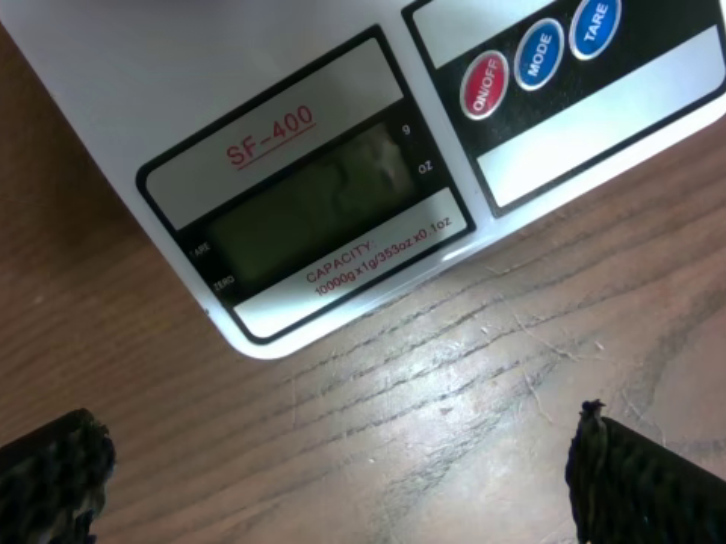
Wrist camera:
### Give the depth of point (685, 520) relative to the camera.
Maybe 70 millimetres.

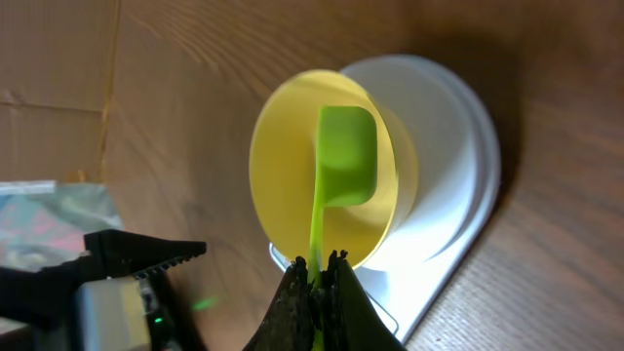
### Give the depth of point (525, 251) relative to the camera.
Maybe 183 millimetres.

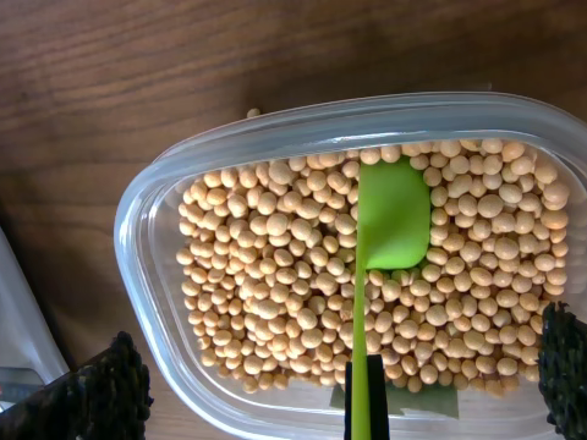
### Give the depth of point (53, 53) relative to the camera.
Maybe 212 millimetres.

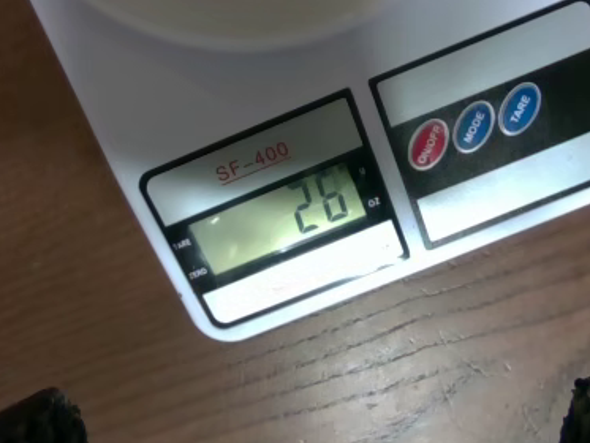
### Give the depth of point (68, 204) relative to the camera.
Maybe 179 millimetres.

